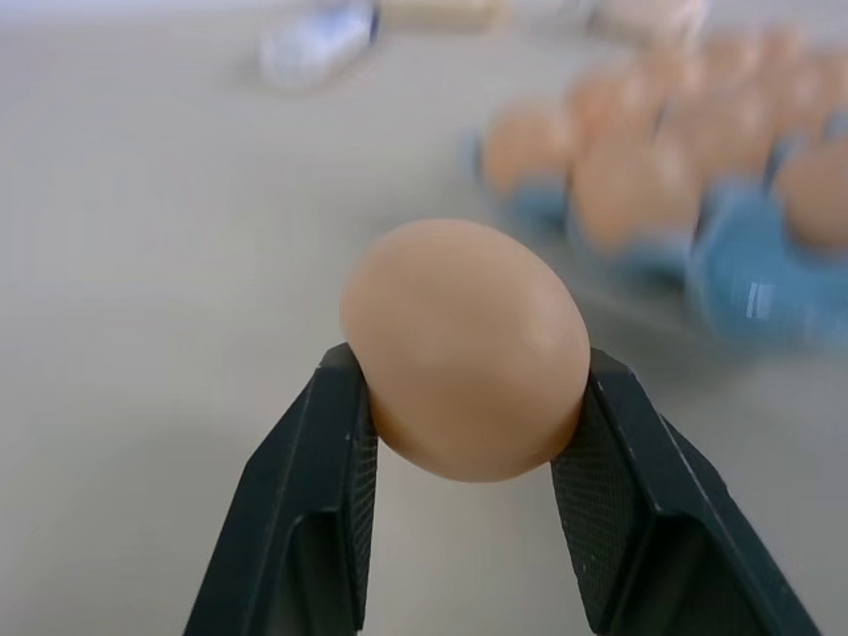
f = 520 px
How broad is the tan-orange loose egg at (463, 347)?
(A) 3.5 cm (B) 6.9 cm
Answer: A
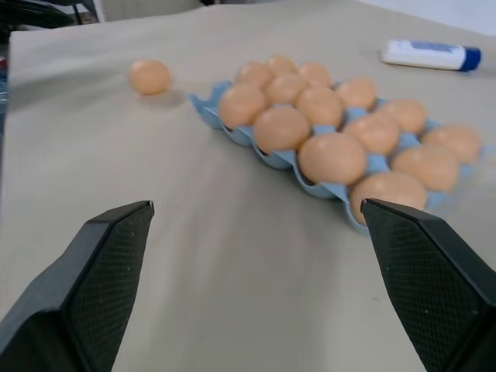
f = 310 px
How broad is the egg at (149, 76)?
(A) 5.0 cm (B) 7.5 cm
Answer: A
